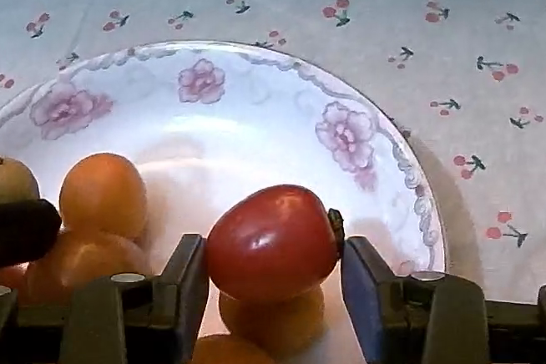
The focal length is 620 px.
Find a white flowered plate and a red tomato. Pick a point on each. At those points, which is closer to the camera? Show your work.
White flowered plate: at (214, 120), depth: about 23.9 cm
Red tomato: at (275, 245), depth: about 13.3 cm
Comparison: 13.3 < 23.9
Answer: red tomato
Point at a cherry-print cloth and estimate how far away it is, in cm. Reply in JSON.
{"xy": [530, 109], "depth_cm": 24.6}
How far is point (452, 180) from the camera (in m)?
0.23
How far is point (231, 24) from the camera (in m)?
0.29
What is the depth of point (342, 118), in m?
0.21
